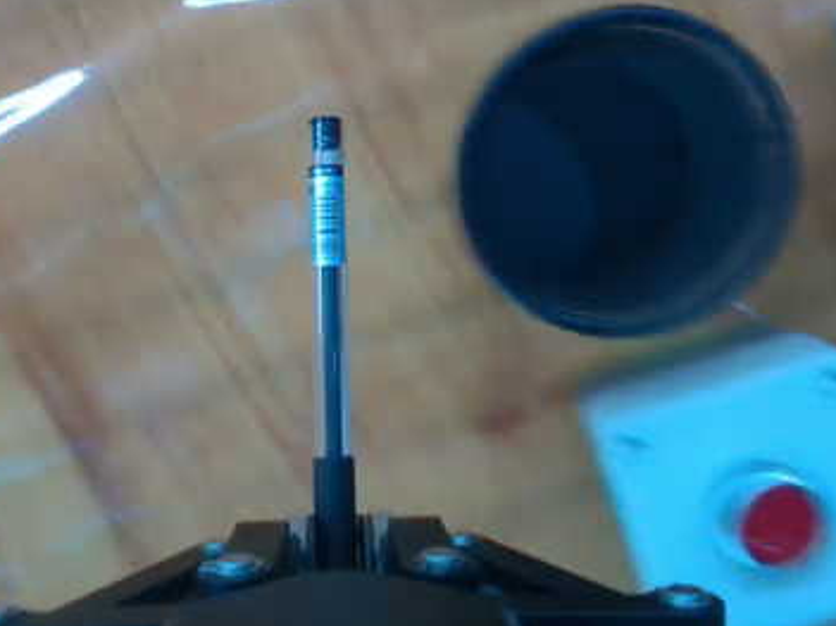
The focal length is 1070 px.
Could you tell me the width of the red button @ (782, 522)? 2.1 centimetres.
